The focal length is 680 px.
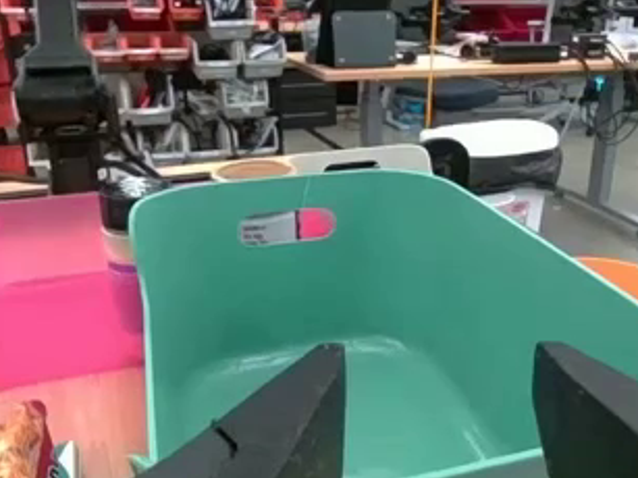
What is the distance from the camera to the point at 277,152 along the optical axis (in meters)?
2.52

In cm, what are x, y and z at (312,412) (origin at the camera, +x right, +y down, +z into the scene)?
(-0.1, 2.0, 7.8)

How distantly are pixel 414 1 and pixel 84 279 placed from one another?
236.8cm

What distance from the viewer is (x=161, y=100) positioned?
2387 millimetres

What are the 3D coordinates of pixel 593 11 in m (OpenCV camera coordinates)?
(1.361, -1.128, 3.238)

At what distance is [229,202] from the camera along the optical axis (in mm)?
411

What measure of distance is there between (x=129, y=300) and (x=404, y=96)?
2.94 m

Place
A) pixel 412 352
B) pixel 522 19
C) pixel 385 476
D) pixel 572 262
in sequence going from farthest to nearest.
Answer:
pixel 522 19 → pixel 412 352 → pixel 385 476 → pixel 572 262

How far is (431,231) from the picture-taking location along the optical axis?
0.41m

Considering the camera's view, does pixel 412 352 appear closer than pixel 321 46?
Yes

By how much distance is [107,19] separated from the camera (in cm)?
233.7

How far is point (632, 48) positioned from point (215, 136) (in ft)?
6.00

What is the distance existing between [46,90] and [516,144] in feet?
5.60

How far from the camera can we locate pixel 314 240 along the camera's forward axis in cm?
42.7

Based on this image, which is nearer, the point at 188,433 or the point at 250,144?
the point at 188,433

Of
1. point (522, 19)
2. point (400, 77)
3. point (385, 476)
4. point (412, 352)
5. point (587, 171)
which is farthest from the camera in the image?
point (522, 19)

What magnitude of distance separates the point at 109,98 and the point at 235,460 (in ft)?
2.23

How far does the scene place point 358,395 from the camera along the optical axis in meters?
0.40

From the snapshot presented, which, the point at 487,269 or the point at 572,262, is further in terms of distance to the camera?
the point at 487,269

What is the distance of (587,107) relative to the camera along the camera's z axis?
4.32 m

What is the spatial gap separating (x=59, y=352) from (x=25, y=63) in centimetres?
34.9

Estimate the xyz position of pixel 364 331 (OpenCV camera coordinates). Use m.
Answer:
(0.032, 0.062, 0.450)

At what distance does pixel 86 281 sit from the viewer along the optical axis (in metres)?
0.41
